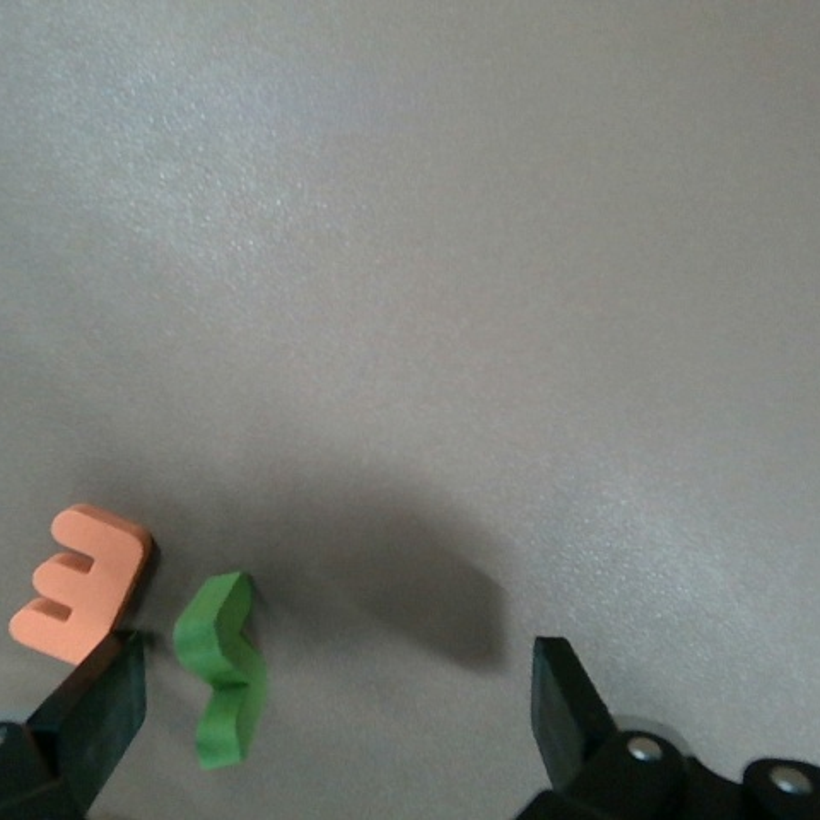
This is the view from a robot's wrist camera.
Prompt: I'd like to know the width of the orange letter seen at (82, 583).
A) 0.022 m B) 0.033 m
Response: A)

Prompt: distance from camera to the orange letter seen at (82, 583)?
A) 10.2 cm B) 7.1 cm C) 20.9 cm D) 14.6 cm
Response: D)

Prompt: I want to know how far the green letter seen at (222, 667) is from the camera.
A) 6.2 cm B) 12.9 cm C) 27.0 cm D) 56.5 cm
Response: B)

